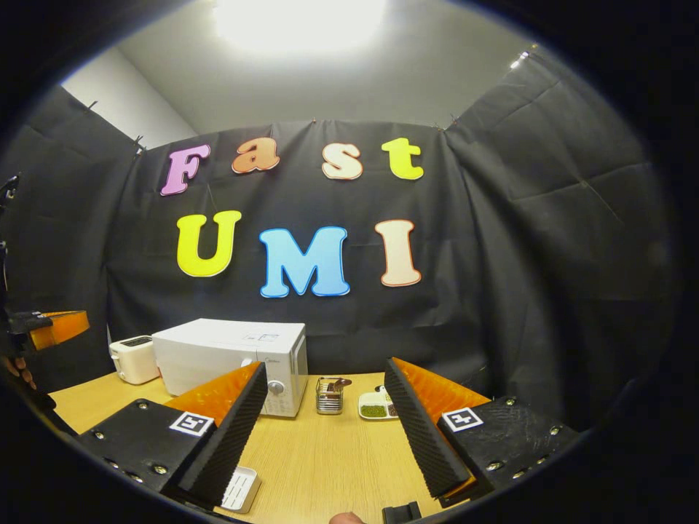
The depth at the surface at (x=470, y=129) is 862 mm.
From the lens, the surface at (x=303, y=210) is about 944 mm away.
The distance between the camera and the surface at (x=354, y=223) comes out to 956 mm.
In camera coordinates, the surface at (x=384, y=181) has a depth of 1008 mm.
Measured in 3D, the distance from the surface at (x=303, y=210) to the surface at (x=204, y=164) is 629 mm.
